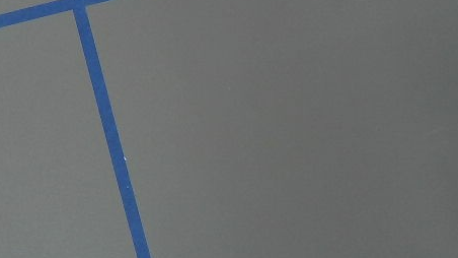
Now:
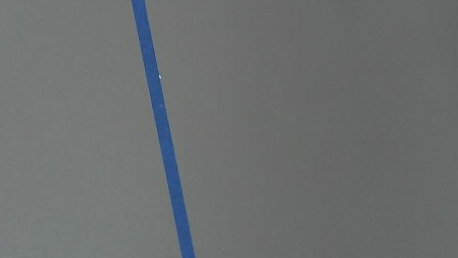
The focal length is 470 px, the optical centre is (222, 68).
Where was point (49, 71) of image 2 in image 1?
[14, 161]
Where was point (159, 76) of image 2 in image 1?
[124, 158]
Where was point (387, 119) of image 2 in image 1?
[353, 183]
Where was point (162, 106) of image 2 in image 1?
[129, 187]
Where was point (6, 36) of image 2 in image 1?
out of view
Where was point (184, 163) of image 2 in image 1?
[155, 242]
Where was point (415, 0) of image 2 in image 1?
[372, 64]
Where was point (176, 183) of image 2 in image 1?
out of view
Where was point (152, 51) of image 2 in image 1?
[116, 133]
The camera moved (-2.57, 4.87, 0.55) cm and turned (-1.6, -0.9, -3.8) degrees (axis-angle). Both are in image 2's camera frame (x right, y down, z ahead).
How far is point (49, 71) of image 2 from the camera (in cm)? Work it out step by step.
Match in image 1: (14, 161)
Lens distortion: small
With the camera's turn undone = (14, 161) rotated by (1.6, 0.9, 3.8) degrees = (19, 133)
Parallax in y = 133 − 71 = 62 px
Pixels from centre = 133 − 68 = 65 px
Depth = (focal length × move down − pixels from centre × move ahead) ÷ parallax = (470 × 4.87 − 65 × 0.55) ÷ 62 = (2288.9 − 35.75) ÷ 62 = 2253.15 ÷ 62 = 36.3 cm
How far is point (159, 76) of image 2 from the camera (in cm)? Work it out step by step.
Match in image 1: (124, 158)
Lens distortion: small
With the camera's turn undone = (124, 158) rotated by (1.6, 0.9, 3.8) degrees = (127, 138)
Parallax in y = 138 − 76 = 62 px
Pixels from centre = 138 − 68 = 70 px
Depth = (focal length × move down − pixels from centre × move ahead) ÷ parallax = (470 × 4.87 − 70 × 0.55) ÷ 62 = (2288.9 − 38.5) ÷ 62 = 2250.4 ÷ 62 = 36.3 cm
